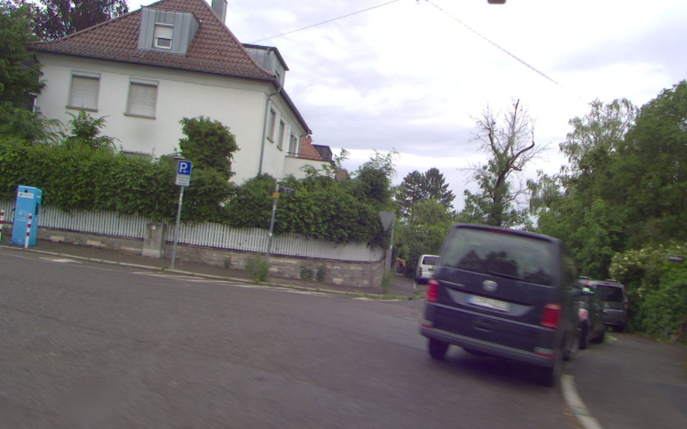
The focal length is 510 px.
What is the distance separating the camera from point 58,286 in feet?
29.0

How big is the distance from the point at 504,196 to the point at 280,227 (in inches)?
945

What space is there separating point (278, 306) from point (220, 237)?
28.4 feet

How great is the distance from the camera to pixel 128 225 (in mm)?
18601

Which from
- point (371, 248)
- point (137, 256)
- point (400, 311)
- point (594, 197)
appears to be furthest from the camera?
point (594, 197)

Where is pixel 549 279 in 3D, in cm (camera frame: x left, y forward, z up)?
(-260, 622, -79)

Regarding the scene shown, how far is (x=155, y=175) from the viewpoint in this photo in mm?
18195

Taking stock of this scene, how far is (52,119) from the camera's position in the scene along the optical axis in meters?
20.9

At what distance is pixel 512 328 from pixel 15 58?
80.4 feet

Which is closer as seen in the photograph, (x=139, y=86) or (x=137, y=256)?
(x=137, y=256)

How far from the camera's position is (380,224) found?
2104cm

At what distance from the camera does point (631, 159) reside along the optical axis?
70.6 feet

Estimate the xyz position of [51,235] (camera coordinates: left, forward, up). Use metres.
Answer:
(10.11, 18.87, -0.73)

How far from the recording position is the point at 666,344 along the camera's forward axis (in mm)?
14616

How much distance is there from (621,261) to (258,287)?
14.1 m

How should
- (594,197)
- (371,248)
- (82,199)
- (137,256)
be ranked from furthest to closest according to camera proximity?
(594,197) > (371,248) > (82,199) > (137,256)

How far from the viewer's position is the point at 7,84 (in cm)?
2230

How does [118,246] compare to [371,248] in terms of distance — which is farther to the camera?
[371,248]

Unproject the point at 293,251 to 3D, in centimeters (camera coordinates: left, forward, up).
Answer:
(176, 1864, -129)

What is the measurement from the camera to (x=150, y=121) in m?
23.7

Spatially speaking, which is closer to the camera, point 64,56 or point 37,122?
point 37,122

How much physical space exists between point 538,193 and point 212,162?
31586 millimetres

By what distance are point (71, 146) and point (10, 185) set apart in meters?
2.31
